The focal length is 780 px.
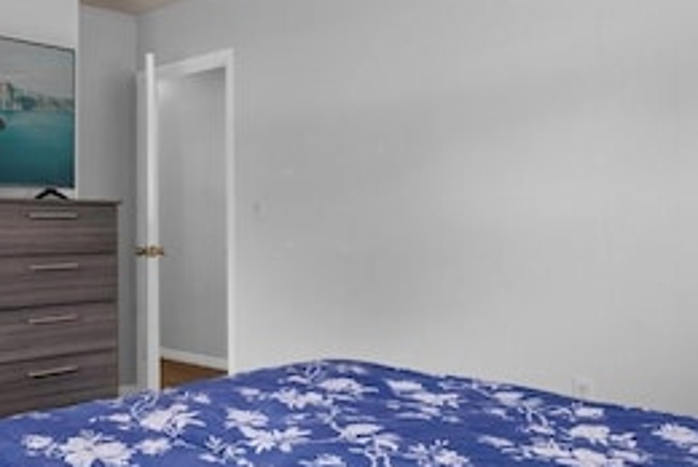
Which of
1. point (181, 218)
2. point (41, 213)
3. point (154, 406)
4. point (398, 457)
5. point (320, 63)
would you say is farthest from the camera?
point (181, 218)

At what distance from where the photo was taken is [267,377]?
2.20 meters

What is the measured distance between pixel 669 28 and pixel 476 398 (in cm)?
178

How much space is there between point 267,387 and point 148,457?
2.17 ft

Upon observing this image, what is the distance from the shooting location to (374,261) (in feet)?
12.8

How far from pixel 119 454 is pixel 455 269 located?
7.94ft

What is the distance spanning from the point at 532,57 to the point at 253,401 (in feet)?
7.06

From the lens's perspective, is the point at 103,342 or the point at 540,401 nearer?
the point at 540,401

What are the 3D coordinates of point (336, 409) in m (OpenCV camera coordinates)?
(-0.04, 0.41, 1.88)

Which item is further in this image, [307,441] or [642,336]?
[642,336]

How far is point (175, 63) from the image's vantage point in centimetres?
472

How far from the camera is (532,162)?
3.45m

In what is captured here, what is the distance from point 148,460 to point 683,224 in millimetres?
2352

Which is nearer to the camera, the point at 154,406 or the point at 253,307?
the point at 154,406

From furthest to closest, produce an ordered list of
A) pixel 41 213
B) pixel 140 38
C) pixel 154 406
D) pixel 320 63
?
1. pixel 140 38
2. pixel 320 63
3. pixel 41 213
4. pixel 154 406

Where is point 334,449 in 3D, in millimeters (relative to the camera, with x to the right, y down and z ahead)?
(-39, 418, 1550)

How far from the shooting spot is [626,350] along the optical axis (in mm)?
3246

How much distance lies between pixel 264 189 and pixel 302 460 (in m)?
2.98

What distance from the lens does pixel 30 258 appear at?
10.3 feet

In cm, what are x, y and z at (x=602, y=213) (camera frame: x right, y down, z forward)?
(95, -8, 329)

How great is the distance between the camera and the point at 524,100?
346 cm

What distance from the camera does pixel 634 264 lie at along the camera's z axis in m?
3.22

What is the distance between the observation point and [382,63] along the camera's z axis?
3884 mm
